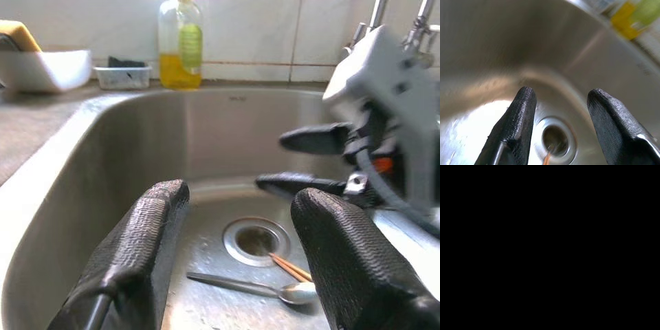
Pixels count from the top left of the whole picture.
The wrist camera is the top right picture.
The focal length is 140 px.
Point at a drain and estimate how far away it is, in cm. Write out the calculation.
Pixel: (555, 139)
Endpoints: (550, 126), (560, 155)
Size in pixels = sqrt((560 - 550)^2 + (155 - 126)^2) = 31 px
Physical size ≈ 6.2 cm
Depth = focal length * physical size / size in pixels = 140 * 6.2 / 31 = 28.0 cm
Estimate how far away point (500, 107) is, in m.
0.281
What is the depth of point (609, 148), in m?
0.071
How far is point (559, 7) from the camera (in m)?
0.250
